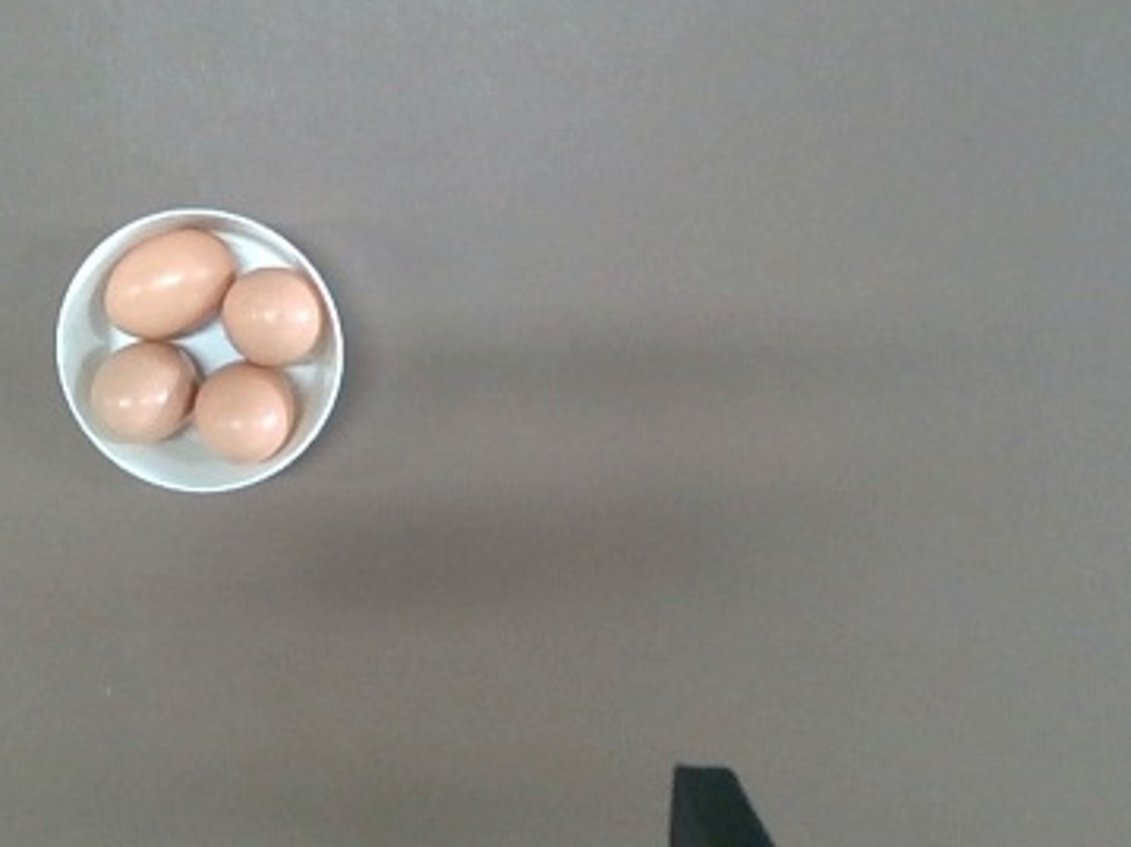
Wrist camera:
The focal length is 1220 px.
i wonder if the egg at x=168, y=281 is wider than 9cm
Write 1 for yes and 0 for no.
0

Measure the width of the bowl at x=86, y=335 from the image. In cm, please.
roughly 12.1cm

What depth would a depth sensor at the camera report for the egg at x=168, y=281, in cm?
roughly 50.9cm

